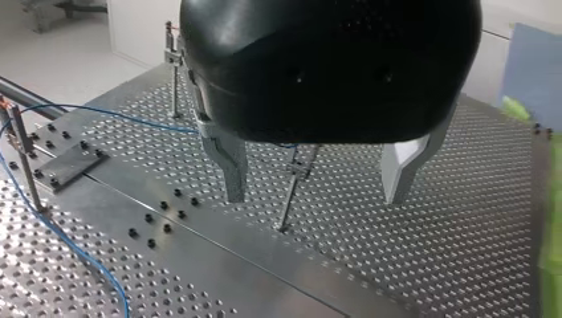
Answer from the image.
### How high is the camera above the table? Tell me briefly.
It's 0.444 m up.

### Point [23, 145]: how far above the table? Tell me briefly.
Its height is 0.118 m.

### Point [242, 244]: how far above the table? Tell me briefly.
It's 0.000 m up.

